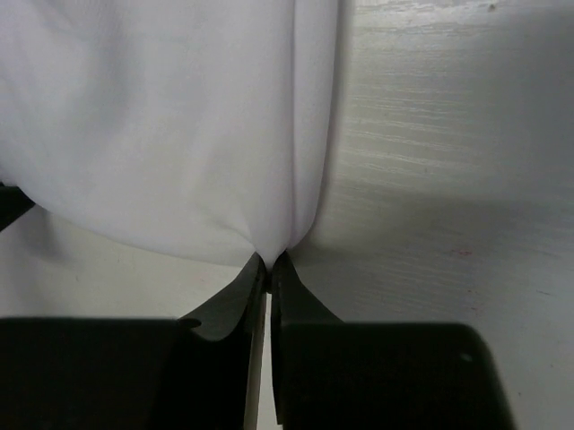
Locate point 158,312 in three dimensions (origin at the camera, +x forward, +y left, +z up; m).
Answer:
(0.224, 0.082, -0.059)

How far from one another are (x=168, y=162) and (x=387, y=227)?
3.87 inches

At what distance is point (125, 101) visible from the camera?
0.153 m

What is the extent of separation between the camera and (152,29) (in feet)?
0.427

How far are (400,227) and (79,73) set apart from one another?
15.5 cm

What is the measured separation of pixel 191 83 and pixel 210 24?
0.074 feet

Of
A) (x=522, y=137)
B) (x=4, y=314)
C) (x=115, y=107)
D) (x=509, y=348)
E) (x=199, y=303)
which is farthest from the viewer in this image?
(x=4, y=314)

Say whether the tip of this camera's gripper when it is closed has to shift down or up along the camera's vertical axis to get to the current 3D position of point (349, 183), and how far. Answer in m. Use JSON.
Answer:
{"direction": "up", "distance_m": 0.029}

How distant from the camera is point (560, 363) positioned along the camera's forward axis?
0.109 m

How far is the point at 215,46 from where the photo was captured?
121 millimetres

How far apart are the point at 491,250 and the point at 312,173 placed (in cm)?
6.1

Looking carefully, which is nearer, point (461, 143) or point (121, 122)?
point (461, 143)

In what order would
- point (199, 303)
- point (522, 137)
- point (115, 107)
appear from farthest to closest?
1. point (199, 303)
2. point (115, 107)
3. point (522, 137)

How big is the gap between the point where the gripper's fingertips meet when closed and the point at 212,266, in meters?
0.041

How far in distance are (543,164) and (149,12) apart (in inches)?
5.44

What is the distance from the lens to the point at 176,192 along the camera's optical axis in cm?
16.1

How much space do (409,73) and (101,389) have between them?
0.100 m

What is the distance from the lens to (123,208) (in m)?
0.185

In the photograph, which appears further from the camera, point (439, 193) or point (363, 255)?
point (363, 255)

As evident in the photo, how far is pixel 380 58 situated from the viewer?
0.324ft

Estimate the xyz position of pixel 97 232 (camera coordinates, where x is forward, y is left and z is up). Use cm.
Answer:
(20.8, 11.3, -0.7)

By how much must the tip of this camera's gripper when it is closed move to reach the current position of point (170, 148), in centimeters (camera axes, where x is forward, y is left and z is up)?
(0.2, 4.4, 4.8)

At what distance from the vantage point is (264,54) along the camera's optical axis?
0.113 metres

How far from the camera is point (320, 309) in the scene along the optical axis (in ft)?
0.280

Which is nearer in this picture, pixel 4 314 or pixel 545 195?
pixel 545 195

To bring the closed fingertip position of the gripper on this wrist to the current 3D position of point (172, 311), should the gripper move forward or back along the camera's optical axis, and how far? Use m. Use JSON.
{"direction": "forward", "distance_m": 0.064}

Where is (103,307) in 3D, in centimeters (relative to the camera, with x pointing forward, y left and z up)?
(26.2, 13.8, -6.6)
